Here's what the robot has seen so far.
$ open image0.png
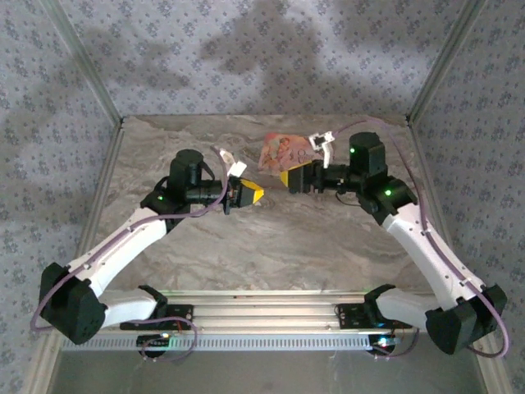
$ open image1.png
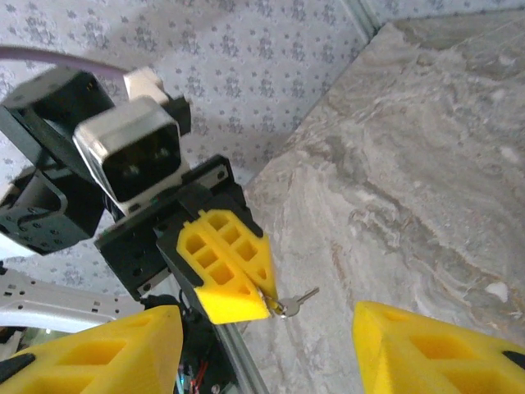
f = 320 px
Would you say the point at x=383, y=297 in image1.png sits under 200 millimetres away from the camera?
no
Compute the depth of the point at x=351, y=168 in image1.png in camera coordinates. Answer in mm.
575 millimetres
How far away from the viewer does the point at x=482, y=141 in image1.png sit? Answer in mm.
437 millimetres
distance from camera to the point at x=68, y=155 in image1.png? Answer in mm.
220 millimetres
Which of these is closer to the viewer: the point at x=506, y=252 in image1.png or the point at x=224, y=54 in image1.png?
the point at x=506, y=252 in image1.png
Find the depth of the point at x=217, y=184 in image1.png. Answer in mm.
228 millimetres
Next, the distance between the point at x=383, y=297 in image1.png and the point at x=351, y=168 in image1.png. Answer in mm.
243 millimetres
